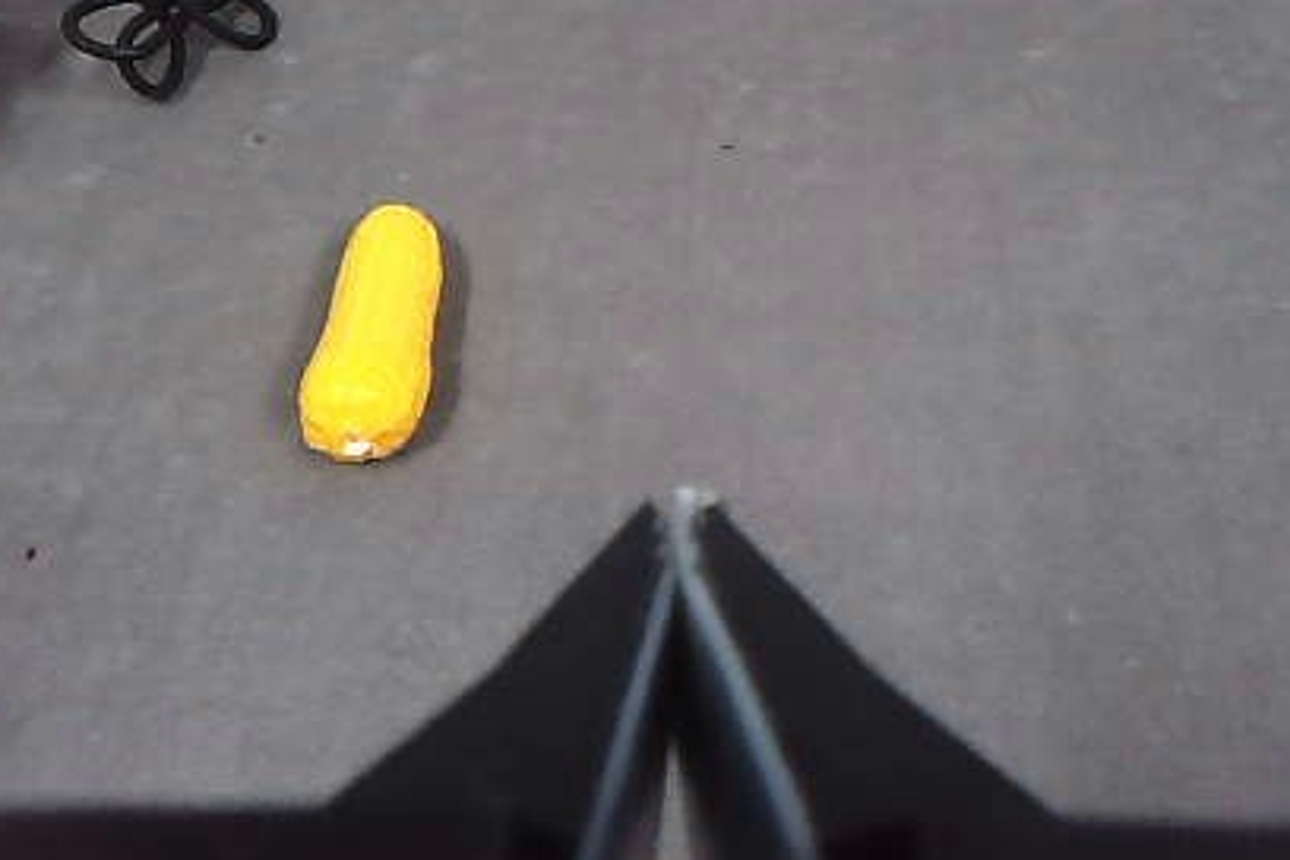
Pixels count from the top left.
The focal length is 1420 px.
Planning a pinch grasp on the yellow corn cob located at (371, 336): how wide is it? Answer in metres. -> That'd be about 0.044 metres.
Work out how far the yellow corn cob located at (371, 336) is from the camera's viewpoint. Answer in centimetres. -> It's roughly 53.3 centimetres from the lens.
